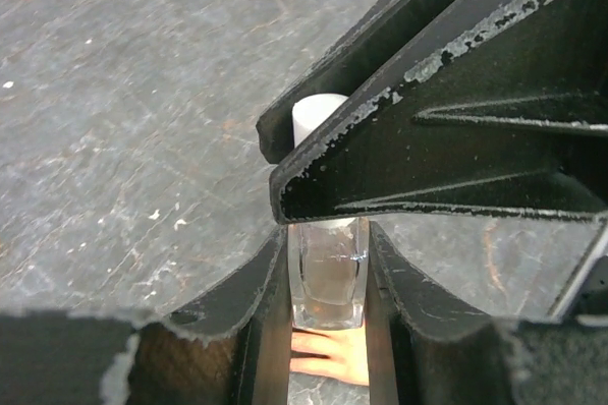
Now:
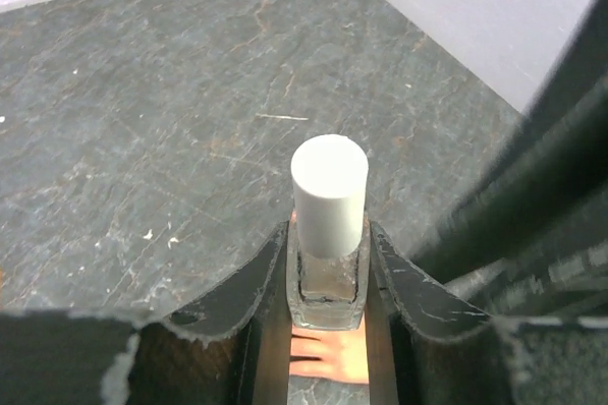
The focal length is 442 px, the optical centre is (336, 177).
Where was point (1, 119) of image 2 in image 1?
[9, 84]
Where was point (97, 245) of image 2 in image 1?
[100, 222]
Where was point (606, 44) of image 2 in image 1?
moved
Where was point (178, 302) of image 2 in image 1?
[182, 288]
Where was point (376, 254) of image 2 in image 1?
on the gripper
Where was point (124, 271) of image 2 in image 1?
[128, 250]
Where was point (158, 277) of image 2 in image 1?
[162, 259]
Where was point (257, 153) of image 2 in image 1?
hidden
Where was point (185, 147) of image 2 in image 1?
[198, 126]
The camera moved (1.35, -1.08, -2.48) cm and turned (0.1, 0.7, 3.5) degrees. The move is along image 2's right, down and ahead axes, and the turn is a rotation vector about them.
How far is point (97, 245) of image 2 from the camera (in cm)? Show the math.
Match in image 1: (100, 222)
Lens distortion: small
Without the rotation = (100, 222) rotated by (-0.1, -0.7, -3.5) degrees = (96, 238)
Disparity in y = 238 − 245 = -7 px, too small to triangulate
Depth ≈ 42.1 cm
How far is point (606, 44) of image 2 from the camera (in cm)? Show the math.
Match in image 1: it moved, so can't triangulate
Depth ≈ 10.4 cm
